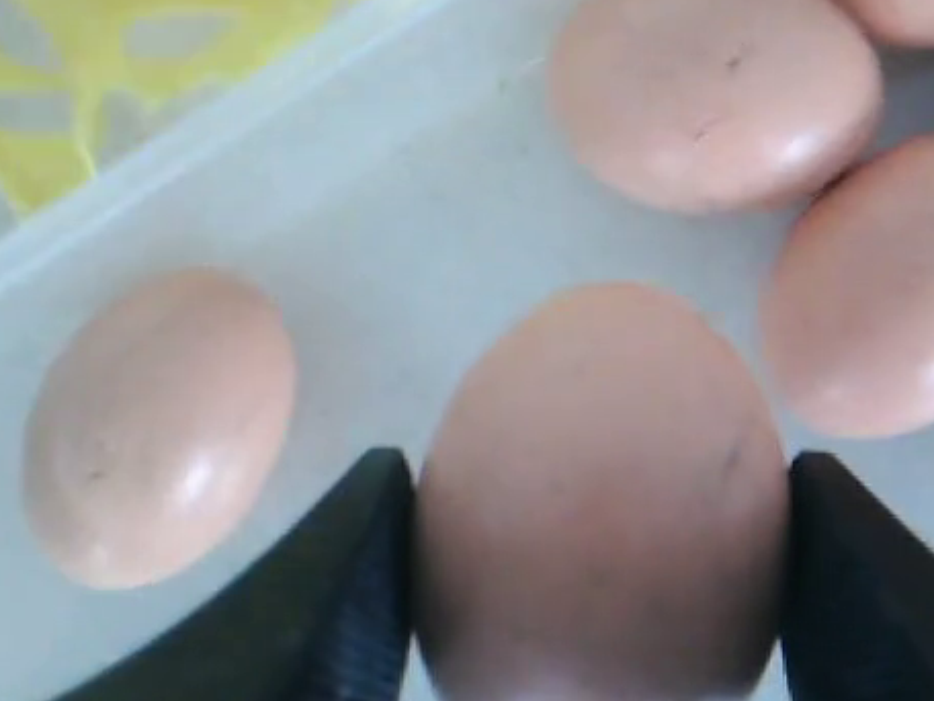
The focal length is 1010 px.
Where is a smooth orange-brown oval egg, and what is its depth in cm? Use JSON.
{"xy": [912, 283], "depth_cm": 16.0}
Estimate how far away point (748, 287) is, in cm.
20.4
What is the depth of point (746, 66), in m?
0.165
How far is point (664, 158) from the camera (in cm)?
16.8
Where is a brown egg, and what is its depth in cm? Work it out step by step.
Pixel: (156, 427)
Edge pixels: (47, 375), (261, 482)
Size in the image = sqrt((261 - 47)**2 + (482 - 375)**2) = 239 px
Actual size ~ 4.2 cm
Distance from the camera = focal length * actual size / size in the image = 1010 * 4.2 / 239 = 17.7 cm
